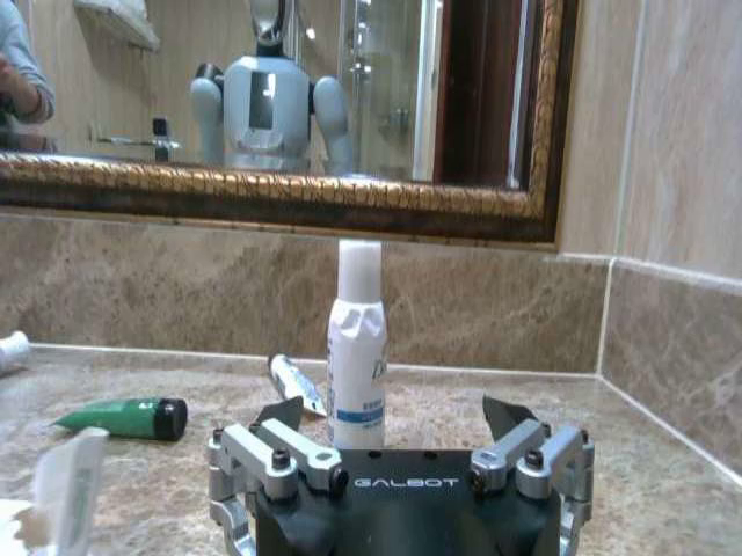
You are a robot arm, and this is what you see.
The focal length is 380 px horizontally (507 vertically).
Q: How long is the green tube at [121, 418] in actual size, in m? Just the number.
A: 0.105
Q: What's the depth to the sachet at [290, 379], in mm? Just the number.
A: 392
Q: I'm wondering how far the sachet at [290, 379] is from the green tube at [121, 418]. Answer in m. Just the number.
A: 0.148
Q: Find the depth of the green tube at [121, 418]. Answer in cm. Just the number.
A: 30.9
